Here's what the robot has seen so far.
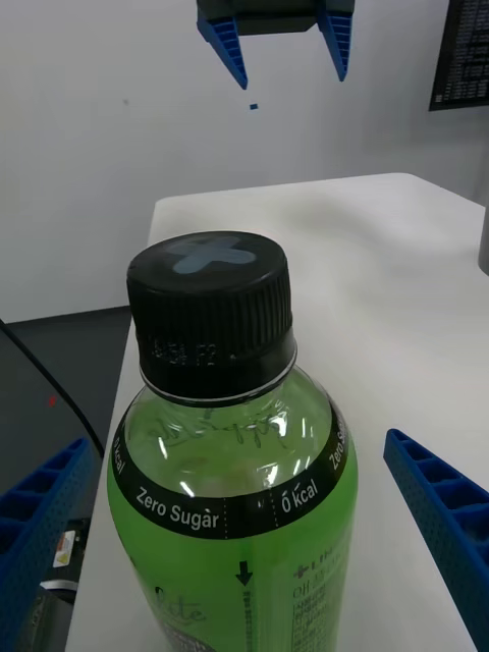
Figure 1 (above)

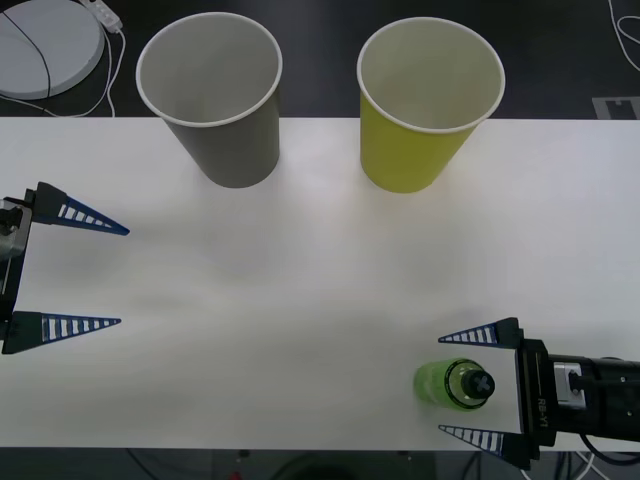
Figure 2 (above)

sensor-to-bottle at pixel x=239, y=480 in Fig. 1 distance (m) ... 0.077
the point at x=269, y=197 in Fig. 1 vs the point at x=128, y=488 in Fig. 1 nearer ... point at x=128, y=488 in Fig. 1
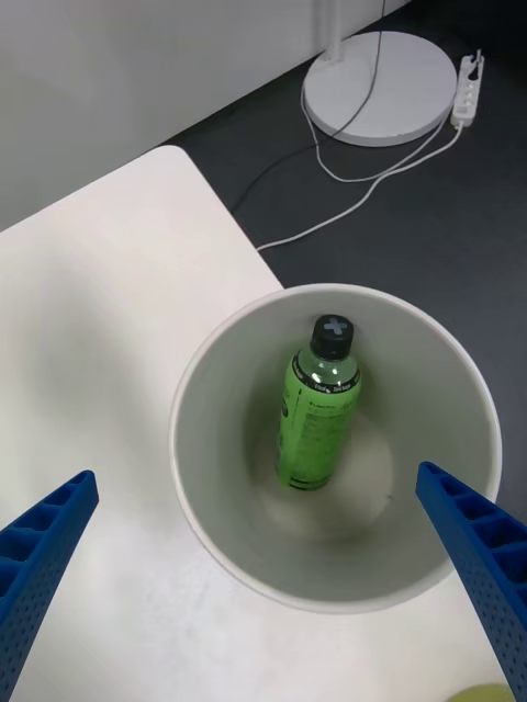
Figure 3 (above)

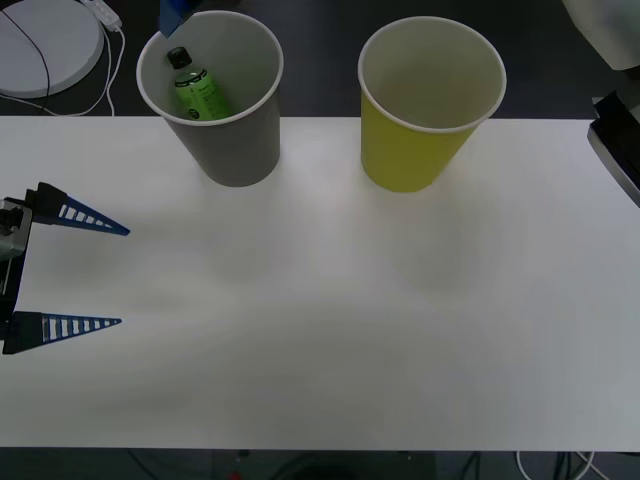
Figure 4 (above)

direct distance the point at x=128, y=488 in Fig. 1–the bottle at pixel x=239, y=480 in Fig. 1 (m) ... 0.024
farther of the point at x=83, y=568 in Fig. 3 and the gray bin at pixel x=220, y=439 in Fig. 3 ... point at x=83, y=568 in Fig. 3
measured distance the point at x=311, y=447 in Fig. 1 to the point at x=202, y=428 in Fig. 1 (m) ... 0.023
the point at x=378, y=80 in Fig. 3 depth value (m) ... 1.657
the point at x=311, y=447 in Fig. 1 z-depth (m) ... 0.083
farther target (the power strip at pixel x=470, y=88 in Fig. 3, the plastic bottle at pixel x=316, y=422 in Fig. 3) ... power strip
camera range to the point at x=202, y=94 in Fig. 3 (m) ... 1.650
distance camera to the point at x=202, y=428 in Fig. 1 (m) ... 0.080
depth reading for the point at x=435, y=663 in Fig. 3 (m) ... 0.409
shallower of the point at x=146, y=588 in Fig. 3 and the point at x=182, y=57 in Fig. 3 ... point at x=146, y=588 in Fig. 3
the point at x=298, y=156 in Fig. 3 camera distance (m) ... 1.607
